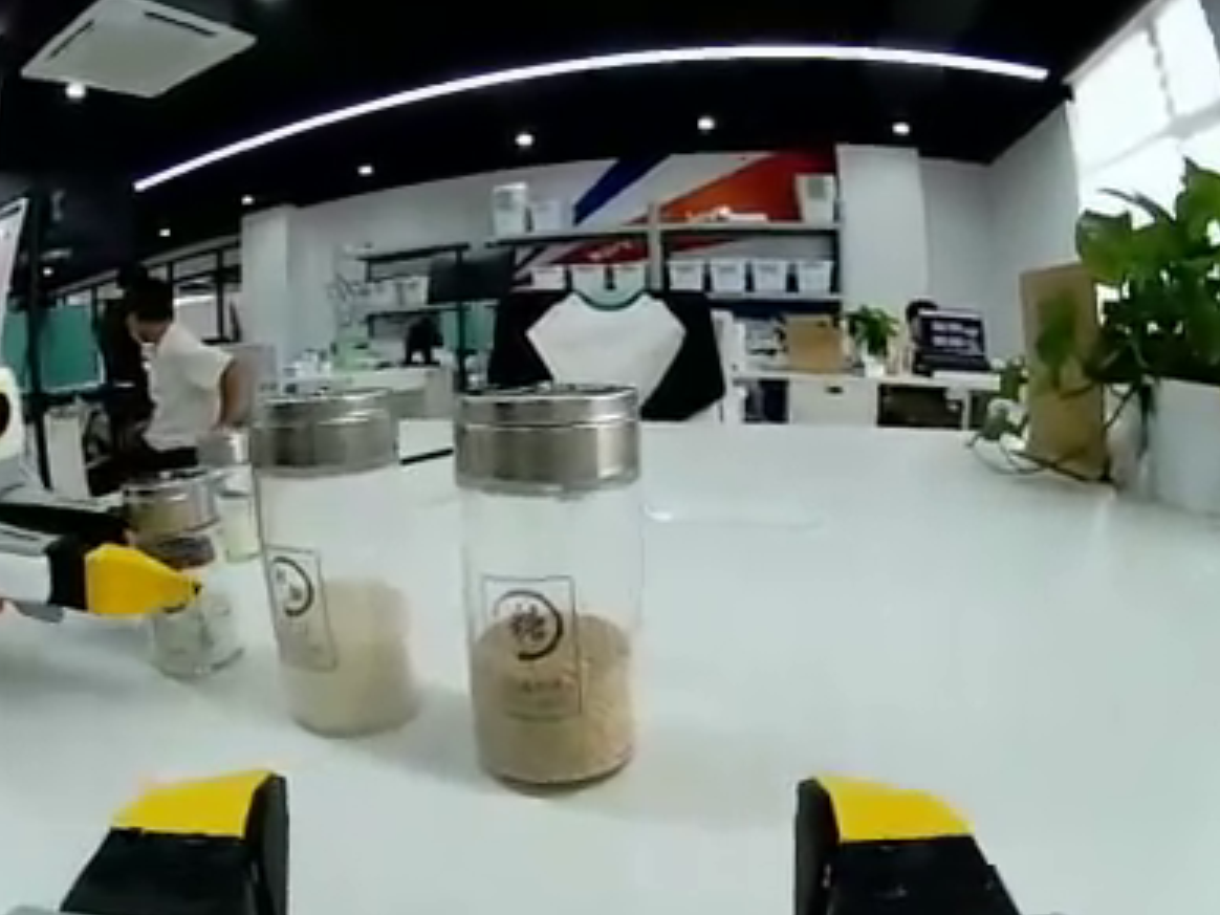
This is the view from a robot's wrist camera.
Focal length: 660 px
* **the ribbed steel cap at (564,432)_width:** 2.5 centimetres.
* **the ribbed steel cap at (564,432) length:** 5.0 centimetres.
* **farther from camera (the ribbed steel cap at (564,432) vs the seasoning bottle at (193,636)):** The seasoning bottle.
